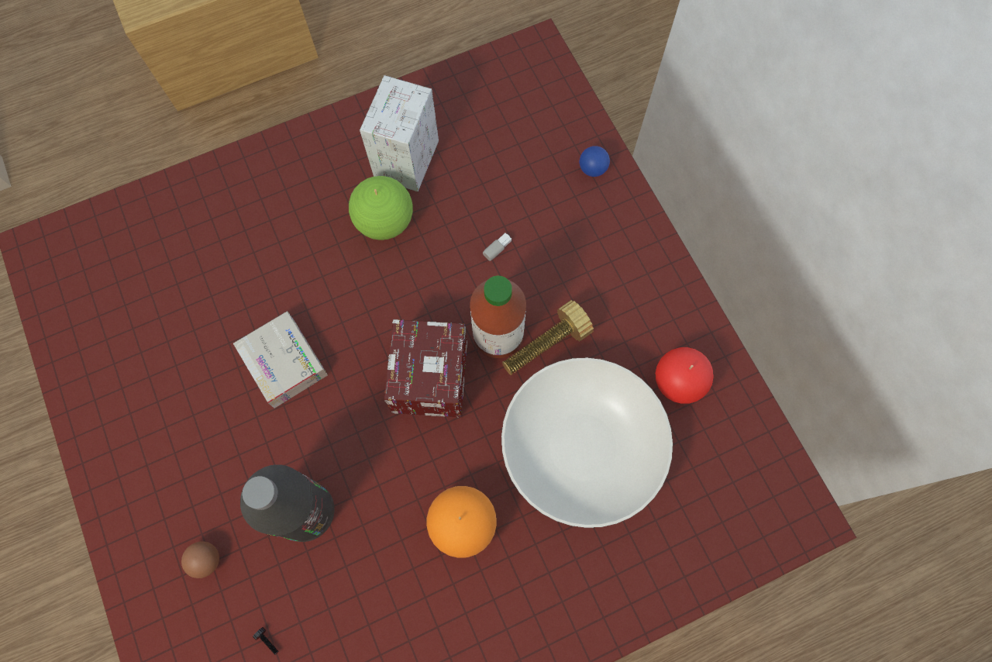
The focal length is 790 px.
The physical width of the bowl comes out to 195 mm.
The box at (x=280, y=360) is roughly 76 mm across.
